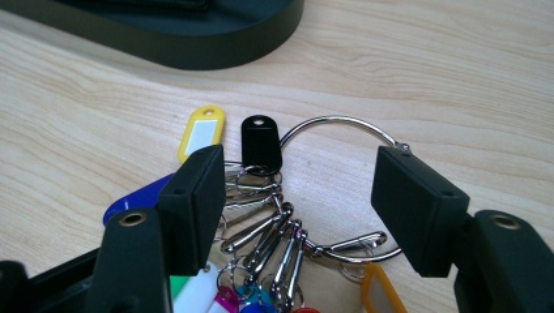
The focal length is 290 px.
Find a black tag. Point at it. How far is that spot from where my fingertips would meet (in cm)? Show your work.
Where the fingertips would meet: pixel (298, 172), depth ~ 11.2 cm
Black tag: pixel (261, 158), depth ~ 15.0 cm
Forward = object depth - fingertip depth = 15.0 - 11.2 = 3.8 cm
Right of the fingertips ~ -1.6 cm
Down from the fingertips ~ -0.5 cm
Straight-line distance = sqrt(forward**2 + right**2 + down**2) = sqrt(3.8**2 + (-1.6)**2 + (-0.5)**2) = 4.2 cm
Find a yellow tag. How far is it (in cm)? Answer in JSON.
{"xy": [207, 120], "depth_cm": 16.7}
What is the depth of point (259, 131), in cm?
16.4
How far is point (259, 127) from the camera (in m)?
0.166
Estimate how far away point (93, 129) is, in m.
0.168
